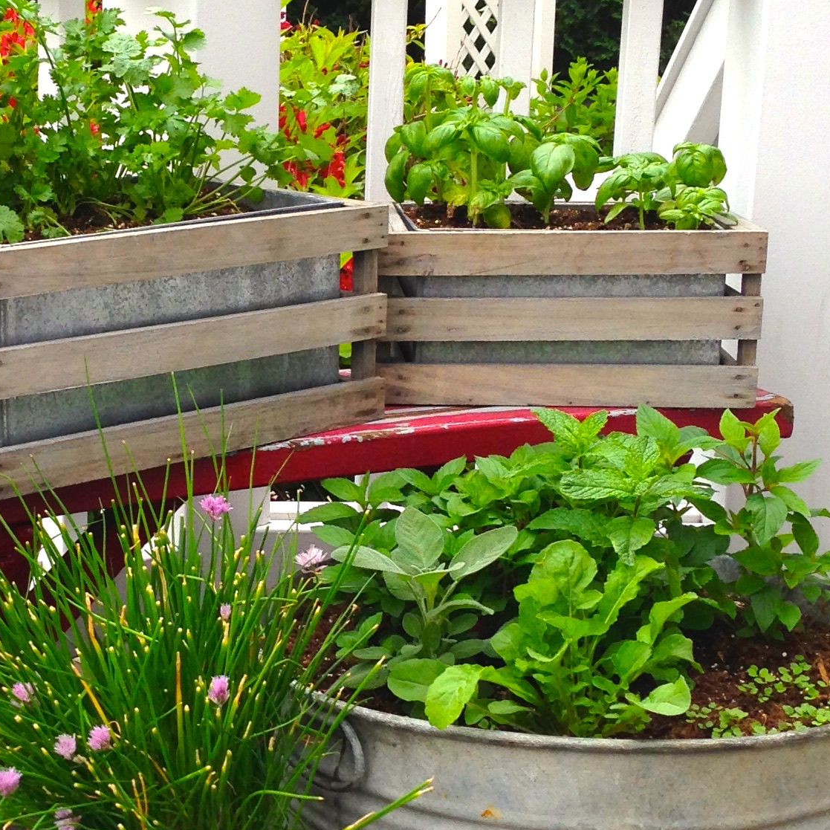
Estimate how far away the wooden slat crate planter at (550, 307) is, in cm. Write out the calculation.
Opposite edges: (386, 316), (762, 316)
True span ≈ 38.7 cm
Span in the image = 762 − 386 = 376 px
Focal length ≈ 1960 px
Distance = focal length × true span / span in the image = 1960 × 38.7 / 376 = 201.7 cm
